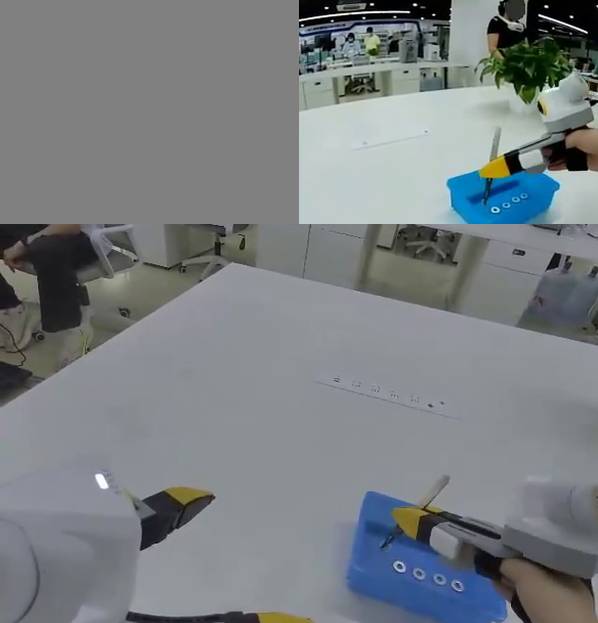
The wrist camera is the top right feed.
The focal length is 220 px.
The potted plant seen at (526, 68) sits 29.2 in from the camera.
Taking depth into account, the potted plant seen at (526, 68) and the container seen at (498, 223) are 24.2 in apart.
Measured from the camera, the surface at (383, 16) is 211.2 in away.
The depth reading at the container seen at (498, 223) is 10.5 in.
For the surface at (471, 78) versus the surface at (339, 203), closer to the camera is the surface at (339, 203).
